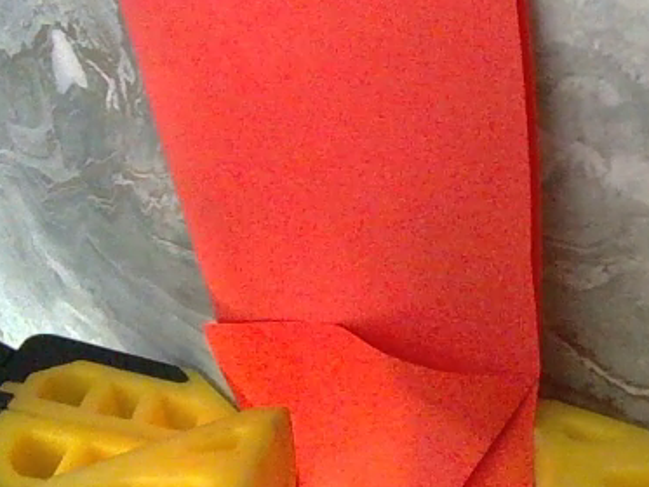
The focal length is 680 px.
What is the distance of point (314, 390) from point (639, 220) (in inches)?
3.06

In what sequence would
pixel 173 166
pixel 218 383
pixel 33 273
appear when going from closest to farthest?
pixel 173 166, pixel 218 383, pixel 33 273

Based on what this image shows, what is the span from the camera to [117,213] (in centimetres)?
19.2

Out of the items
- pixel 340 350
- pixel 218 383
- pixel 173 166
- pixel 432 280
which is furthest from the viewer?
pixel 218 383

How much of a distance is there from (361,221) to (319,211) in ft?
0.034

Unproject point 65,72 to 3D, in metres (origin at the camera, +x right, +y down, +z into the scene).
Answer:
(-0.071, -0.048, 0.192)

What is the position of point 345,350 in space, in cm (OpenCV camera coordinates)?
(0.4, 1.9, 12.6)

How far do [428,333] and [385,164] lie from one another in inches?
1.09

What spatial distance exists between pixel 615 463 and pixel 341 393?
65mm

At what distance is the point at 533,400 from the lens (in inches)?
3.51

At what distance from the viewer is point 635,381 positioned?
0.276ft

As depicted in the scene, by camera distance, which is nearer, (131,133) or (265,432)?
(265,432)

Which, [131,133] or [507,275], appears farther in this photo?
[131,133]

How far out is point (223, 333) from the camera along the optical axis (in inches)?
6.13

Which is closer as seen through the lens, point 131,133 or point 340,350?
point 340,350

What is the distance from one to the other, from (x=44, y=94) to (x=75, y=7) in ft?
0.139

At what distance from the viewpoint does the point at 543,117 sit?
0.082m

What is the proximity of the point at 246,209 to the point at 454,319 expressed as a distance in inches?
2.08

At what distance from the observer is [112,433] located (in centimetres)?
15.2

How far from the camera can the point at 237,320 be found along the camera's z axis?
15.4 centimetres

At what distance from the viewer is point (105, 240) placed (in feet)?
0.672

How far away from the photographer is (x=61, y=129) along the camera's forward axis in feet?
0.675

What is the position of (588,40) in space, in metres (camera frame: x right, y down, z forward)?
(0.031, -0.023, 0.074)
